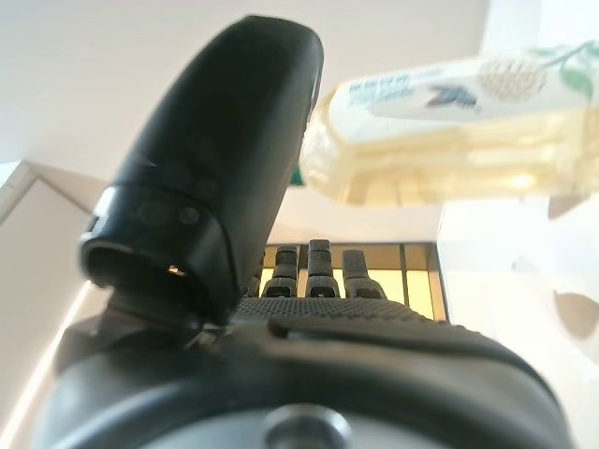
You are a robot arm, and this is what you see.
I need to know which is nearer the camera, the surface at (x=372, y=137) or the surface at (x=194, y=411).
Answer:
The surface at (x=194, y=411)
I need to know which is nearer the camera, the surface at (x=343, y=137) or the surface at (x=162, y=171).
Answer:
The surface at (x=162, y=171)
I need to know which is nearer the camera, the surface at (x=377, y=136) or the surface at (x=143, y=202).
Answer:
The surface at (x=143, y=202)
